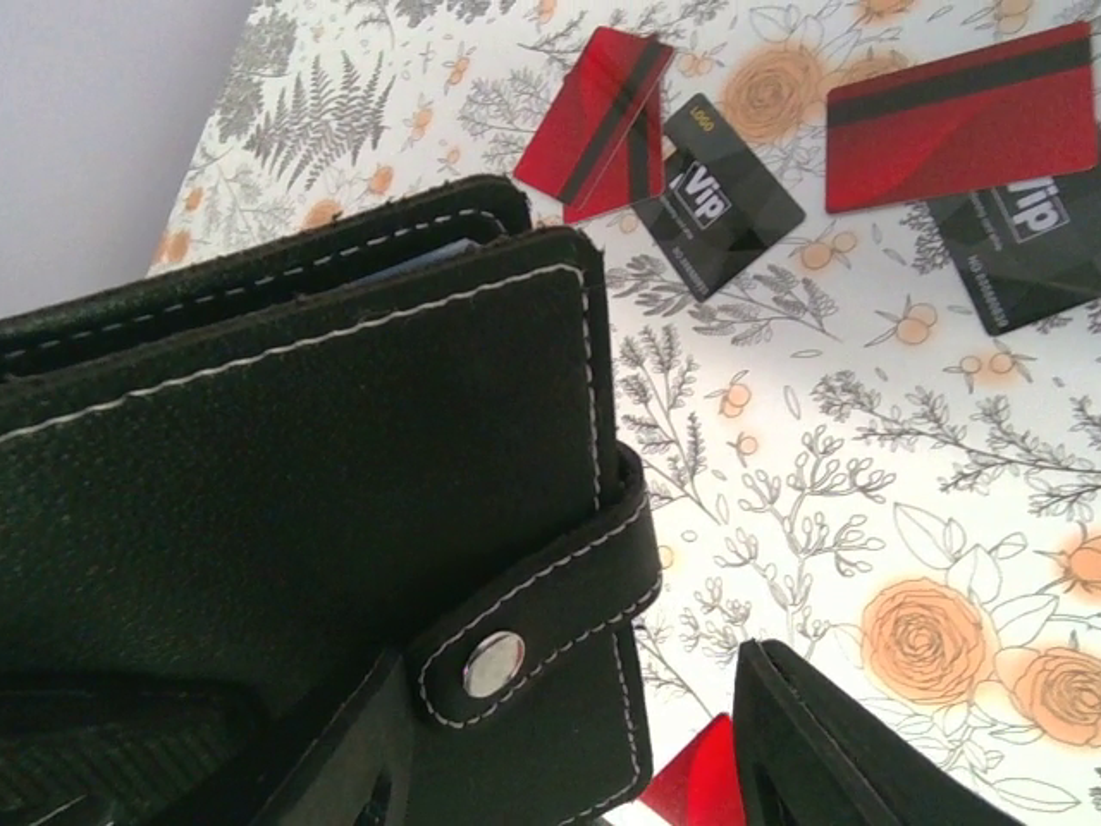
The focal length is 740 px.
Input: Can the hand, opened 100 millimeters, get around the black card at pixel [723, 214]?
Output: yes
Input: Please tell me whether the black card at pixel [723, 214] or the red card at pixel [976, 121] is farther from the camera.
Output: the black card
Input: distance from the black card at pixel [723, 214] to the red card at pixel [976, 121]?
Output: 9.5 centimeters
